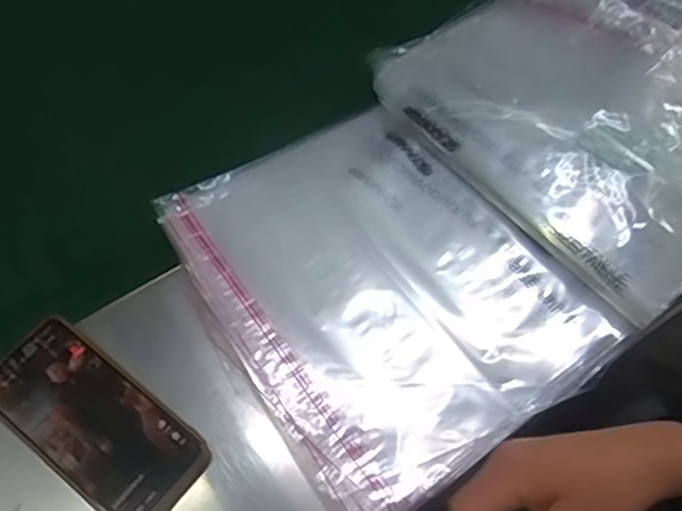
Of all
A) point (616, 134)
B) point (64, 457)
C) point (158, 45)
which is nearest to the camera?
point (64, 457)

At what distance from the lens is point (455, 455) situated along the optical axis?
0.412 meters

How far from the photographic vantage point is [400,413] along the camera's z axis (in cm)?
42.6

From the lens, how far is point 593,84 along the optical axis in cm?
54.0

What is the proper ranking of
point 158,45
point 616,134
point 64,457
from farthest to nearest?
point 158,45
point 616,134
point 64,457

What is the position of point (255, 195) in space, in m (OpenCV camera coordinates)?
(-0.069, -0.047, 0.511)

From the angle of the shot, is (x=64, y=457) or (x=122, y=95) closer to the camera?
(x=64, y=457)

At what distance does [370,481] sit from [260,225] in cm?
21.0

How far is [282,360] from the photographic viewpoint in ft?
1.437

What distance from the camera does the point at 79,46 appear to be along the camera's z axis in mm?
752

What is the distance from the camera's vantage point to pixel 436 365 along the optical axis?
0.439 m

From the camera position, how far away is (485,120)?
0.510 meters

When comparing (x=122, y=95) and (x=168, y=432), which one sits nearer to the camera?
(x=168, y=432)

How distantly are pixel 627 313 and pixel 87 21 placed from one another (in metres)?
0.646

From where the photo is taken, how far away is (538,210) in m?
0.484

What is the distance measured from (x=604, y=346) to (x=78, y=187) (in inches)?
25.31

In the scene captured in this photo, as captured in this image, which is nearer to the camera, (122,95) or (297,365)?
(297,365)

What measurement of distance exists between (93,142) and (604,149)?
0.586 m

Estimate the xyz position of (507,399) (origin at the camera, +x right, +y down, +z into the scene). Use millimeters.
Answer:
(115, 100, 431)

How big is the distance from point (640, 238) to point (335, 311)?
0.737 ft

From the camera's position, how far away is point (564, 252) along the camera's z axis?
18.62 inches

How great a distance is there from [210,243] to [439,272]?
0.572 ft

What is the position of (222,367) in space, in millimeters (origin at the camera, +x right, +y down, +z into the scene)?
(-83, 79, 436)
